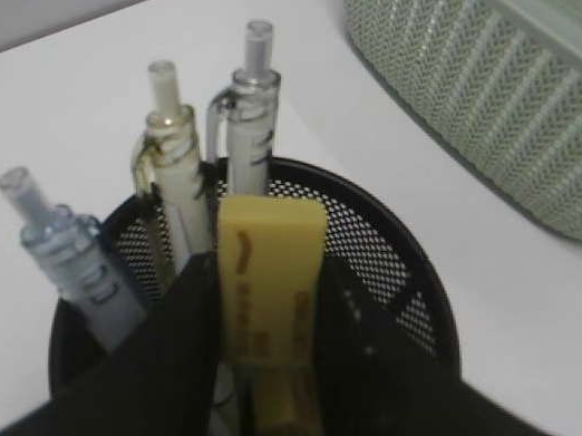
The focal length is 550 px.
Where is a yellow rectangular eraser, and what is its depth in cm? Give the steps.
Position in the image: (272, 238)
Edge pixels: (221, 278), (316, 284)
Span in the image = sqrt((316 - 221)^2 + (284 - 278)^2) = 95 px
Real span: about 1.8 cm
Distance = focal length * real span / span in the image = 550 * 1.8 / 95 = 10.4 cm
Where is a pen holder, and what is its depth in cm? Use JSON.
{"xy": [367, 235], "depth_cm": 13.0}
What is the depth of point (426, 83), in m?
0.248
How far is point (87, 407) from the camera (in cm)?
6.6
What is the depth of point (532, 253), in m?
0.237
